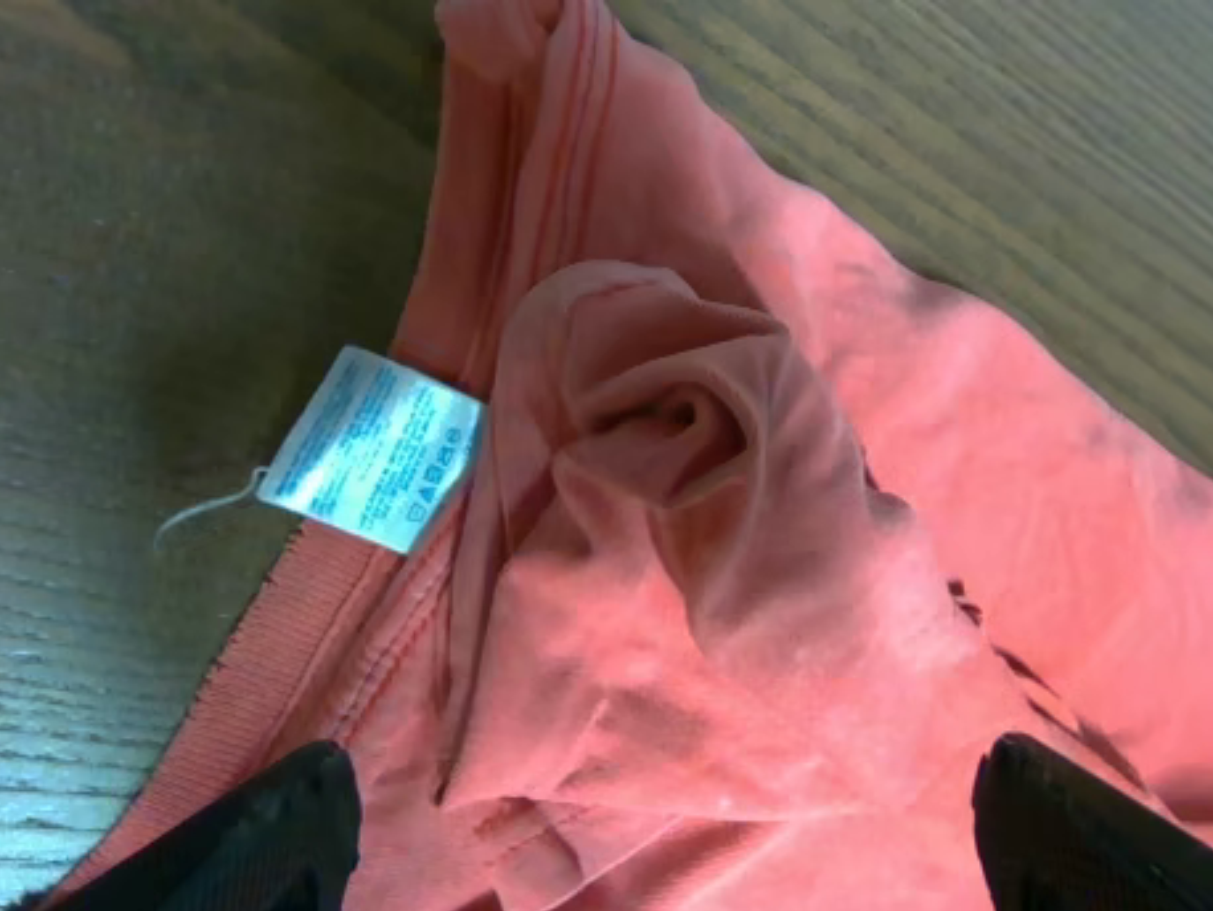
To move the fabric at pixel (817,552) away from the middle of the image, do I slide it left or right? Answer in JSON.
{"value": "right"}

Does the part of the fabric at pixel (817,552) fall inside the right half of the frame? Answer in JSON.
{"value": "yes"}

